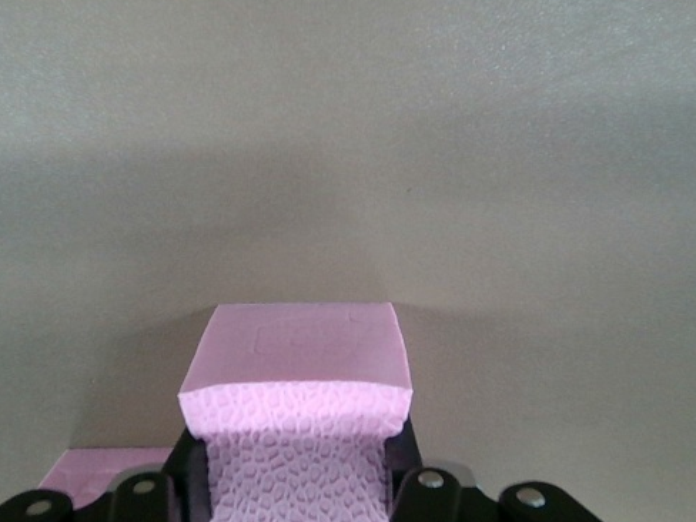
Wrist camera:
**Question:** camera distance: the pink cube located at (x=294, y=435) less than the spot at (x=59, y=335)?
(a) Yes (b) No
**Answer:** a

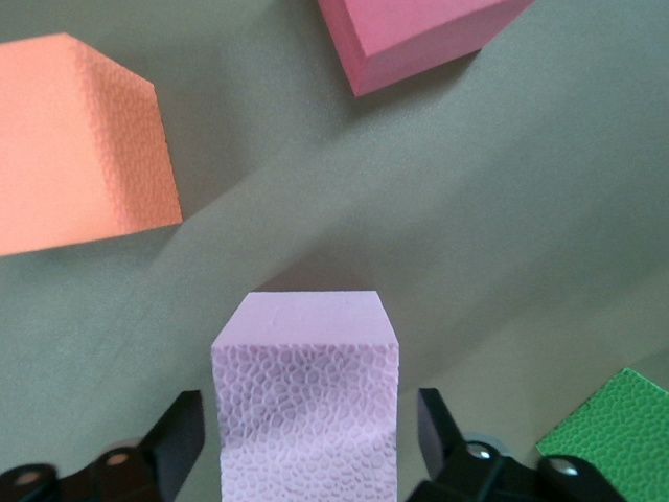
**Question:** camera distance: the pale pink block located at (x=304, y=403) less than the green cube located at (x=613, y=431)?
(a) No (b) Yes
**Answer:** b

